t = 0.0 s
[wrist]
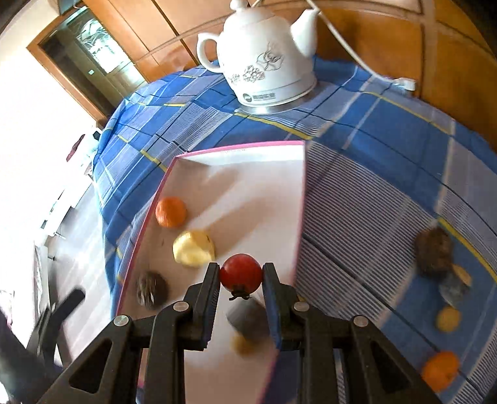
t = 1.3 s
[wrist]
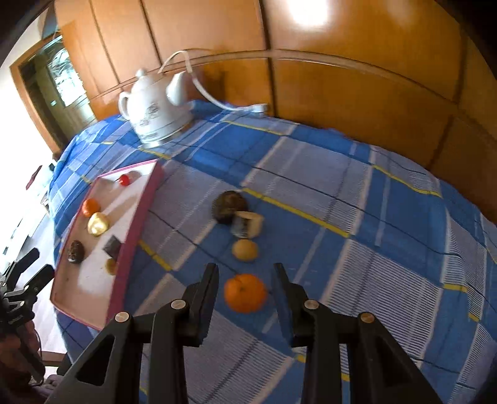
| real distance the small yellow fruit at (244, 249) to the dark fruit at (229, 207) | 0.061 meters. |
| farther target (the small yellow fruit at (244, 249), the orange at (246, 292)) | The small yellow fruit. |
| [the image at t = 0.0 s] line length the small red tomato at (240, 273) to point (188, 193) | 0.189 meters. |
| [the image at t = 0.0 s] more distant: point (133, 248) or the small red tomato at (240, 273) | Point (133, 248). |
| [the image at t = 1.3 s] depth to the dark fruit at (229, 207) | 0.242 meters. |
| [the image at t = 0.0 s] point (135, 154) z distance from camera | 0.427 meters. |
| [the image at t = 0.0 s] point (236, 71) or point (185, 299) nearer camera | Point (185, 299). |
